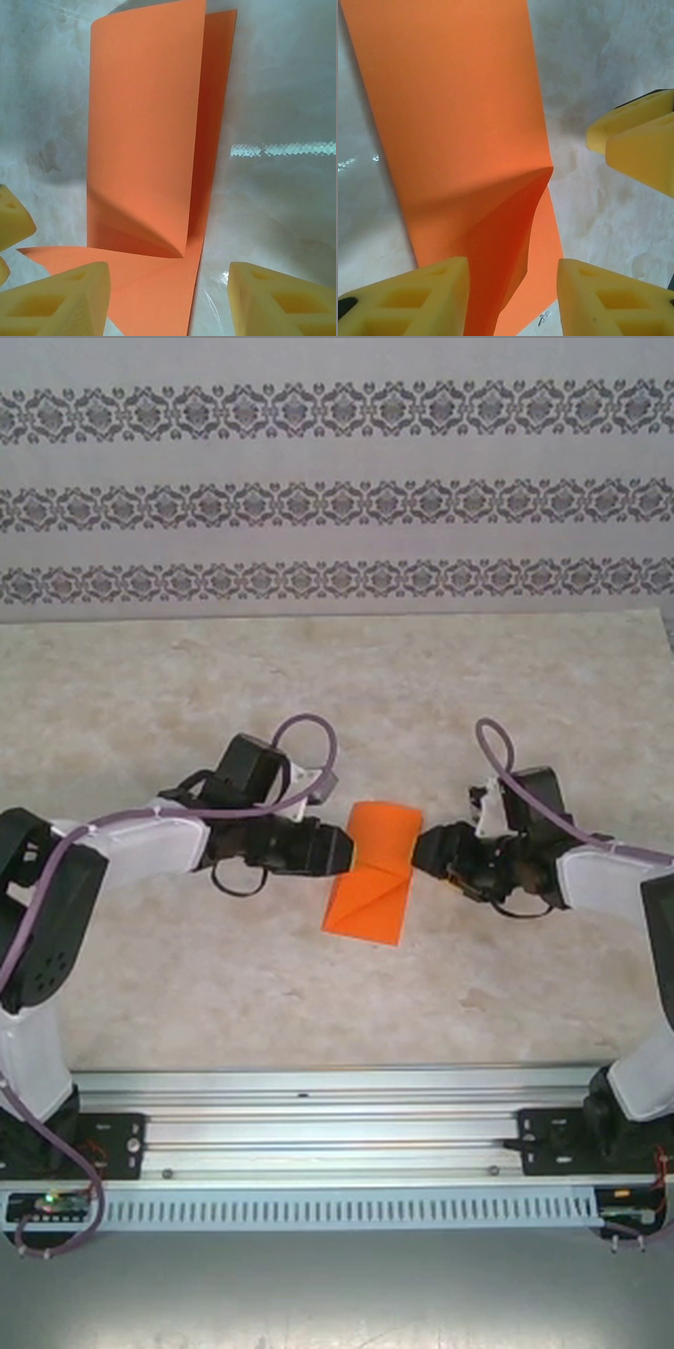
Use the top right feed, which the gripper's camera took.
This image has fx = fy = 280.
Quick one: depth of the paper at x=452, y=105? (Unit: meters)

0.138 m.

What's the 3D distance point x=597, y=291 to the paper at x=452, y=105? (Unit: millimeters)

105 mm.

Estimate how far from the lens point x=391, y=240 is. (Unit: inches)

4.7 in.

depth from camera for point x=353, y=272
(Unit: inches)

4.3 in.

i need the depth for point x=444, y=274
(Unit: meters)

0.077 m.

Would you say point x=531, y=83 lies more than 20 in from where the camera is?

No.

